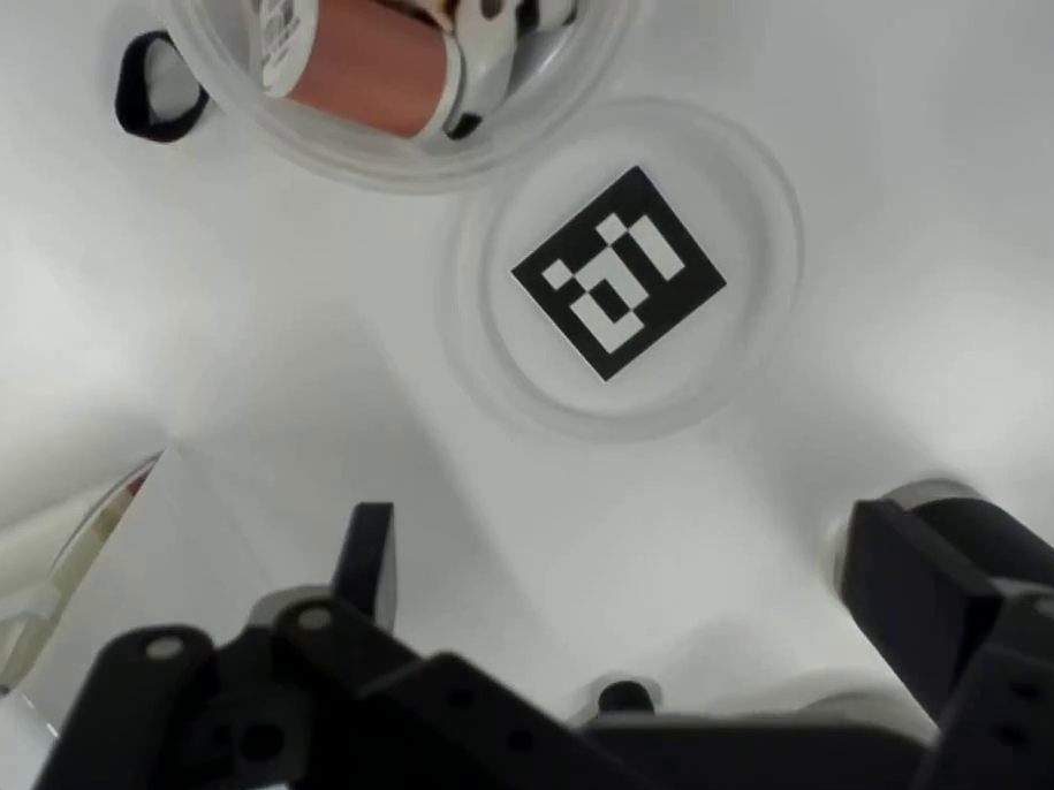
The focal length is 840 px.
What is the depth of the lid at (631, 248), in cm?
29.5
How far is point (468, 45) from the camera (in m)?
0.204
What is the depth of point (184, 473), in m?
0.313
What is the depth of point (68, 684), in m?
0.206
